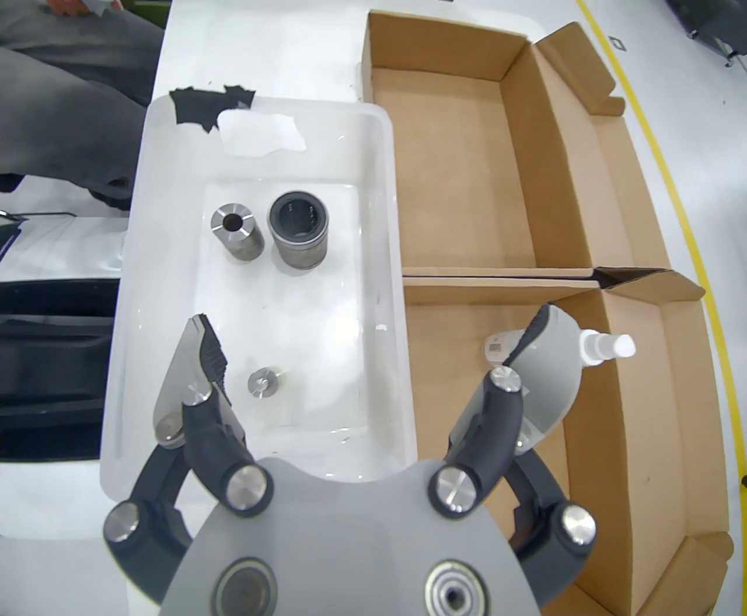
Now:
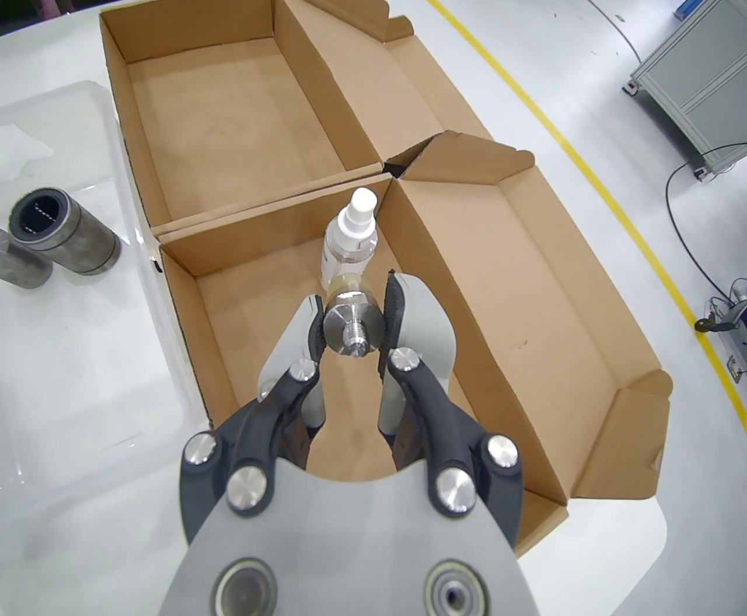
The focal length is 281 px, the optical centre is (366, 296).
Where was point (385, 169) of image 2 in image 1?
[594, 276]
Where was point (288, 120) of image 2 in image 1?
[494, 175]
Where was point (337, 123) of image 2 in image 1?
[547, 202]
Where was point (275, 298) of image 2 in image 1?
[441, 348]
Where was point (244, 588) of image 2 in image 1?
on the gripper
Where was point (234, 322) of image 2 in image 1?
hidden
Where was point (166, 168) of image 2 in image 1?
hidden
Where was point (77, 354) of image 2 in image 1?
[267, 336]
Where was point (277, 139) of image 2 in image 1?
[480, 192]
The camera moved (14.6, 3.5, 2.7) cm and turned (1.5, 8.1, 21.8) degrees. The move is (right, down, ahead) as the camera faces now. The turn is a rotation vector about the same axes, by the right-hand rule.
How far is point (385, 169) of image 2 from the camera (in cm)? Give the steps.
In image 1: (594, 276)
Lens distortion: too large to triangulate
Estimated depth ~ 27.2 cm
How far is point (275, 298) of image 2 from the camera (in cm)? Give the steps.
In image 1: (441, 348)
Lens distortion: small
Corrected for the turn = (441, 348) rotated by (-1.5, -8.1, -21.8) degrees = (416, 330)
Disparity in x = 416 - 275 = 141 px
Pixels from centre = 416 - 366 = 50 px
Depth = (focal length * move right - pixels from centre * move ahead) / disparity = (281 * 14.6 - 50 * 2.7) / 141 = (4102.6 - 135) / 141 = 3967.6 / 141 = 28.1 cm
